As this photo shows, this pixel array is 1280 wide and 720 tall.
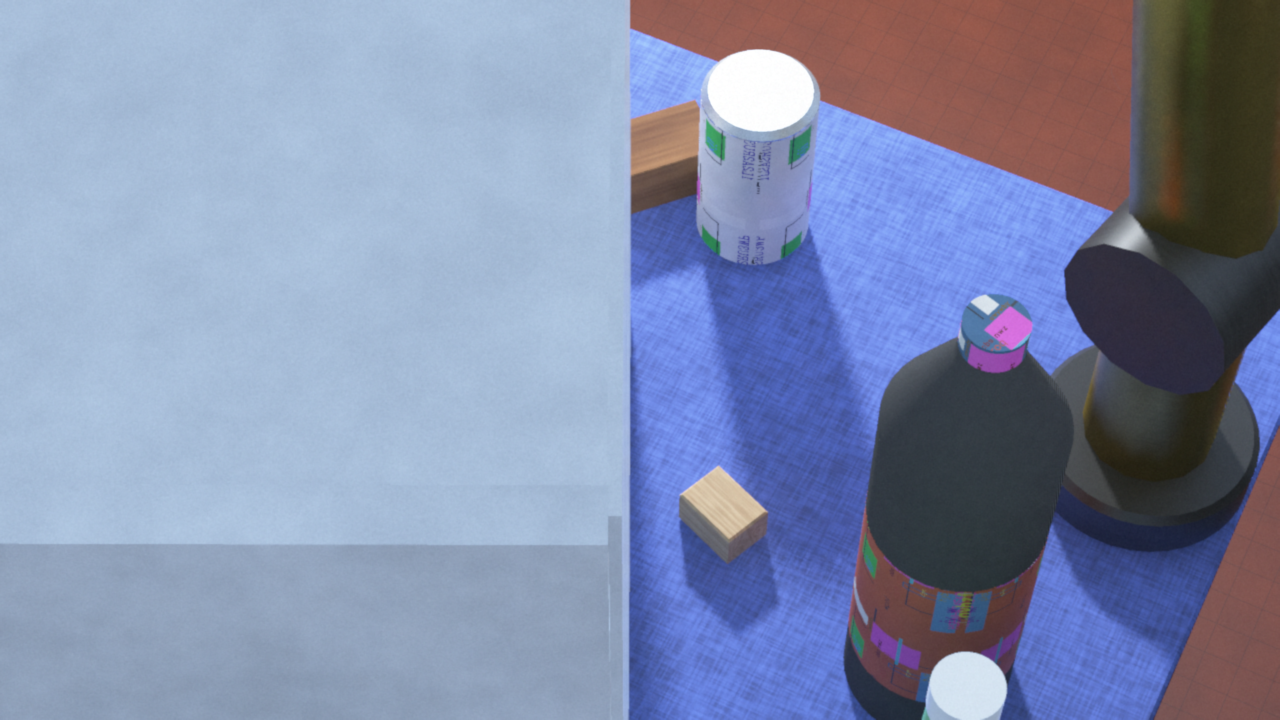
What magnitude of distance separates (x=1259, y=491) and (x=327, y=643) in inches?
63.04

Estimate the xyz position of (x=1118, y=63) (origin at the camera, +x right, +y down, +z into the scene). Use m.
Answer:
(0.460, -0.285, 2.433)

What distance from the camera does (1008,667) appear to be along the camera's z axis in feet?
4.209

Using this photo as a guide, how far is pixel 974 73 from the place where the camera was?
2426mm

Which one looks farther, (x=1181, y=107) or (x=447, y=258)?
(x=1181, y=107)

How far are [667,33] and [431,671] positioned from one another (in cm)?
180.3

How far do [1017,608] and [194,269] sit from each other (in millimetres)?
628

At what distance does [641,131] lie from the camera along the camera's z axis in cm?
149.0

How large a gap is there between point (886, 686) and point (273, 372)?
2.196 ft

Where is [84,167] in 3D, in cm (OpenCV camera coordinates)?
(-15.5, -5.4, 70.9)

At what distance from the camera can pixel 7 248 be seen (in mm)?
693

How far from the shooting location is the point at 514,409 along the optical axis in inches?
26.13

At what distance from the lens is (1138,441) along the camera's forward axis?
52.35 inches

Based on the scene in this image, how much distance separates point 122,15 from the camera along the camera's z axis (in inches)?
29.17

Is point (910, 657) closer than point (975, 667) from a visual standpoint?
No

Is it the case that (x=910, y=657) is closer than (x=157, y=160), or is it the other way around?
(x=157, y=160)

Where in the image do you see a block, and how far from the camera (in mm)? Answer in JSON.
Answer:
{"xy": [723, 514], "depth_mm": 1356}

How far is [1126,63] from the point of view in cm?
243.3
